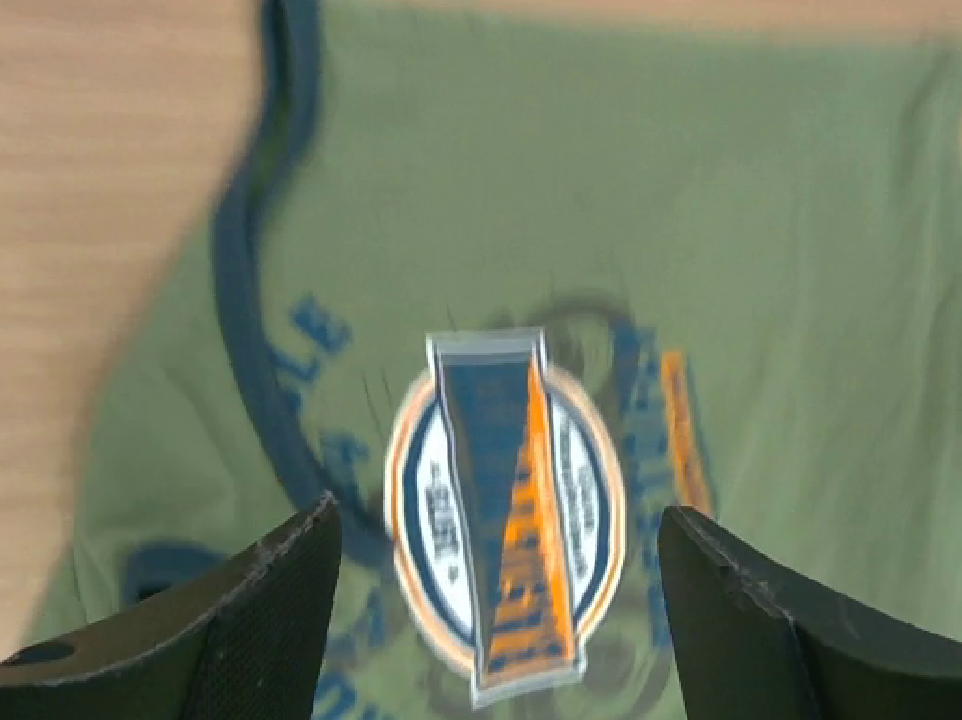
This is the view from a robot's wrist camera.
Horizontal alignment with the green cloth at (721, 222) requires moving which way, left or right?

right

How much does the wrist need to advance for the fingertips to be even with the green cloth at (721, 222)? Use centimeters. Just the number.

28.1

